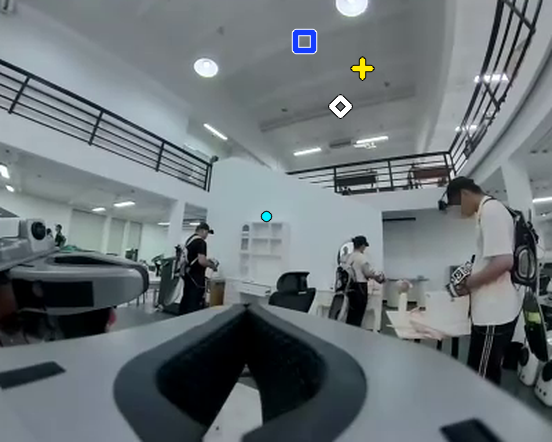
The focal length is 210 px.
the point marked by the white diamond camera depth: 19.9 ft
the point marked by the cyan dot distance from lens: 14.0 ft
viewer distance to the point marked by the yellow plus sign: 14.8 ft
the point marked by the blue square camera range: 12.7 ft
